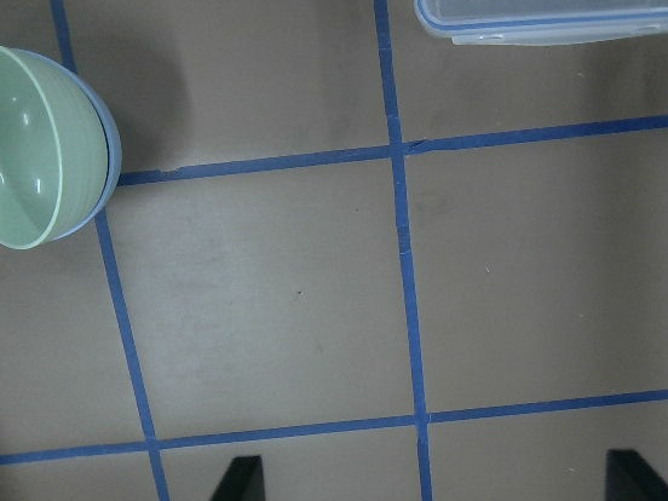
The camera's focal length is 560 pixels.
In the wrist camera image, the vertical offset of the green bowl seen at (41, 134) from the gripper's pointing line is 12.8 centimetres up.
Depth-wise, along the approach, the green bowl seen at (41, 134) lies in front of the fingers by 28.0 centimetres.
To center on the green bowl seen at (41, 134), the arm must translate left.
